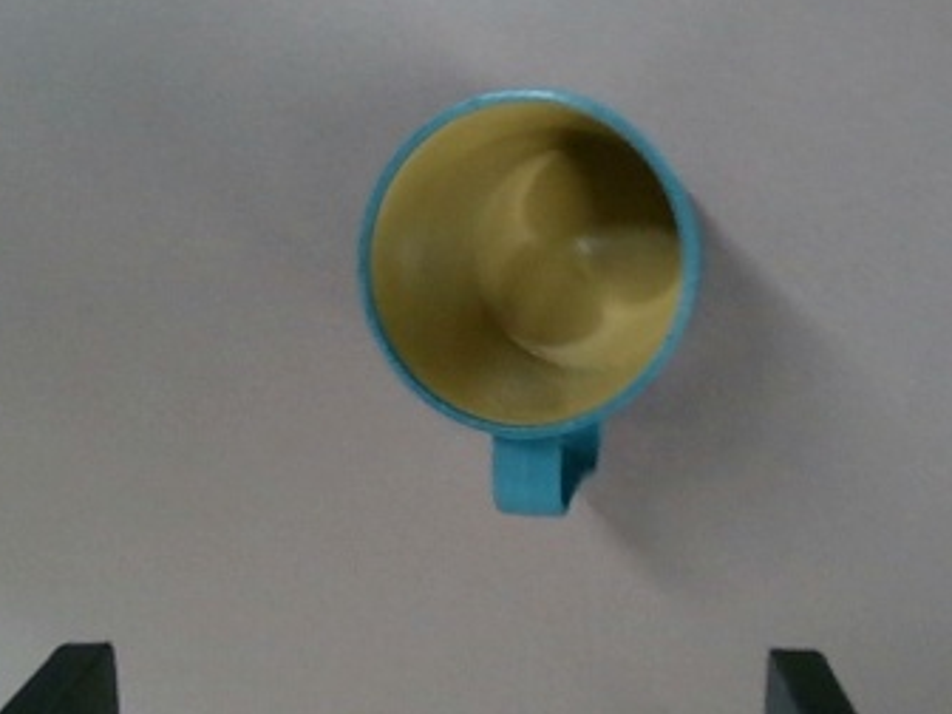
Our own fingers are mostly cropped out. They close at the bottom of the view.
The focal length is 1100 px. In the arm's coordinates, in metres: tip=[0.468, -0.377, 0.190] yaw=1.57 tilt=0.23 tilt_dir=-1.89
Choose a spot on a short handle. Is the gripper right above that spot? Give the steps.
Short handle: pixel (545, 468)
Going straight down, the gripper lands at: (611, 476)
Error right in the image ≈ -0.005 m
Error up in the image ≈ 0.017 m
Image right, in the arm's axes = (cos(yaw), sin(yaw)) = (cos(1.57), sin(1.57)) = (0.001, 1.000)
Image up, in the arm's axes = (-sin(yaw), cos(yaw)) = (-1.000, 0.001)
Move = error right * image right + error up * image up = -0.005 * (0.001, 1.000) + 0.017 * (-1.000, 0.001) = (-0.017, -0.005) m
Goal = tip + move = (0.468, -0.377) + (-0.017, -0.005) = (0.451, -0.382) m
Distance to move = sqrt((-0.017)^2 + (-0.005)^2) = 0.018 m
Lined up (within 0.02 m)? 0.018 < 0.02, so yes
